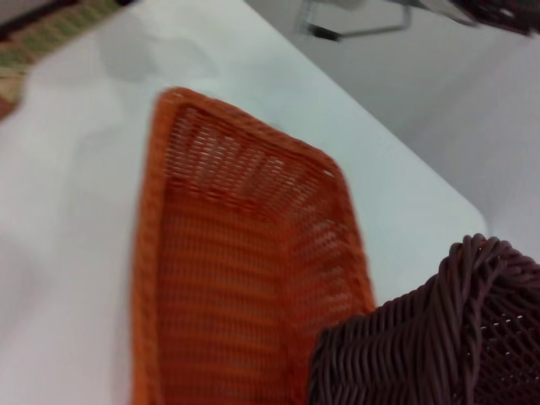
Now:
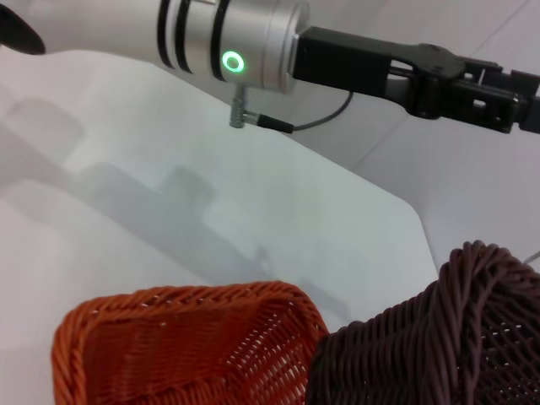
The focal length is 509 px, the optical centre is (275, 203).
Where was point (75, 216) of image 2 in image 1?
hidden
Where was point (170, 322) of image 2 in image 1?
[235, 138]
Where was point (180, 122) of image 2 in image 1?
[288, 73]
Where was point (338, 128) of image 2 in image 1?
[438, 153]
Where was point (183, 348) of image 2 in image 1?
[239, 171]
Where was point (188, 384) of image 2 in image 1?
[237, 209]
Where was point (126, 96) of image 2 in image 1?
[252, 43]
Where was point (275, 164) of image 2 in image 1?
[358, 128]
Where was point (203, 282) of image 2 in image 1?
hidden
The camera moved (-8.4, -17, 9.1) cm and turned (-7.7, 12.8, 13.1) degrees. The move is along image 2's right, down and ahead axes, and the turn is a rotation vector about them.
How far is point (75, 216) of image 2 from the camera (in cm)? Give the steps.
In image 1: hidden, so can't triangulate
Estimated depth ~ 43.0 cm
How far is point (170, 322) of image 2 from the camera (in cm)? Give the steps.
In image 1: (235, 138)
Lens distortion: small
Without the rotation = (235, 138) rotated by (7.7, -12.8, -13.1) degrees = (91, 88)
Shift in y = 88 - 322 = -234 px
Pixels from centre = 88 - 203 = -115 px
Depth = (focal length * move down - pixels from centre * move ahead) / shift = (509 * (-17) - (-115) * 9.1) / (-234) = (-8653 - (-1046.5)) / (-234) = -7606.5 / (-234) = 32.5 cm
